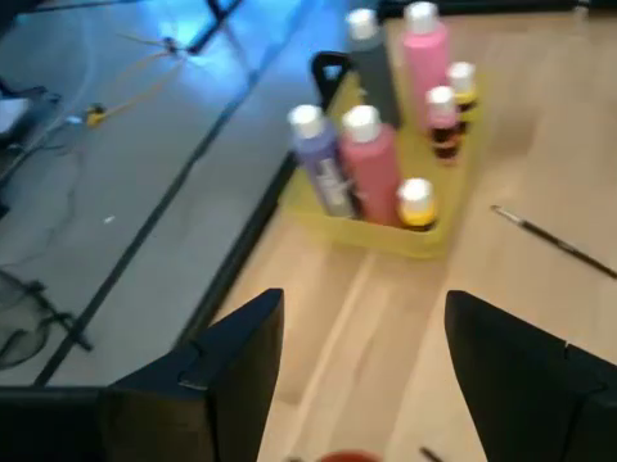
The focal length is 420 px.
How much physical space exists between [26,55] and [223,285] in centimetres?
428.6

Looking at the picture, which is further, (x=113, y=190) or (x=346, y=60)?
(x=113, y=190)

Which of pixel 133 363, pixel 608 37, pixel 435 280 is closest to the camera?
pixel 435 280

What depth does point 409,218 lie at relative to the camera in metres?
0.400

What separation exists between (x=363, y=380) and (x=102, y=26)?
4078mm

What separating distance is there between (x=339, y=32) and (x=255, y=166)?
104.3cm

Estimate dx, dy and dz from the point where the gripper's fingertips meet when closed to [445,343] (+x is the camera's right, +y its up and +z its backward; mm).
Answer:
(118, -89, -288)

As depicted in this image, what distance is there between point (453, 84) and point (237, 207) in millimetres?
1461

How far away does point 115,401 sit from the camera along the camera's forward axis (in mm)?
37

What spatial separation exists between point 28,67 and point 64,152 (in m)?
1.534

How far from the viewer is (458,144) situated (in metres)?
0.487

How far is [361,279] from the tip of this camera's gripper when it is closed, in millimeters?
362

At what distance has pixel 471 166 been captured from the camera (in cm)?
50.4

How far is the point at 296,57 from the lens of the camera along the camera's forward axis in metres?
2.389

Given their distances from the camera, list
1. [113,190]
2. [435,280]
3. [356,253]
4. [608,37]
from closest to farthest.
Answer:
[435,280]
[356,253]
[608,37]
[113,190]

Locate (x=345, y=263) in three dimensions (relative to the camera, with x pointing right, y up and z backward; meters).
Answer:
(0.043, -0.038, -0.485)

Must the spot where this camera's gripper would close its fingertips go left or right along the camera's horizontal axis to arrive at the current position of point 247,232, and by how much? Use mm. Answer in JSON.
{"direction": "left", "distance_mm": 93}

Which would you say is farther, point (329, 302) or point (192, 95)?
point (192, 95)

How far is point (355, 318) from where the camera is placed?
17.39 inches

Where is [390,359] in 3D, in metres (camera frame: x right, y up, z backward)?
(0.081, -0.127, -0.406)

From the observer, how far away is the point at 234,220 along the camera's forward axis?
5.934 feet

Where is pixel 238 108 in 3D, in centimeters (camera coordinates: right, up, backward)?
(-37.7, 66.6, -228.2)

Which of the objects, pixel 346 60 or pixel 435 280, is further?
pixel 346 60

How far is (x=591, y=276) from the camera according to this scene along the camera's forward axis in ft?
1.261

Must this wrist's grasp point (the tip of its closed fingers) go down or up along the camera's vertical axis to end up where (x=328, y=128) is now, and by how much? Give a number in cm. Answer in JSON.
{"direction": "up", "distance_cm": 12.0}

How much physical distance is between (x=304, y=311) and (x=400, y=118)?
294mm

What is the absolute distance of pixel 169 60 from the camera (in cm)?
284.5
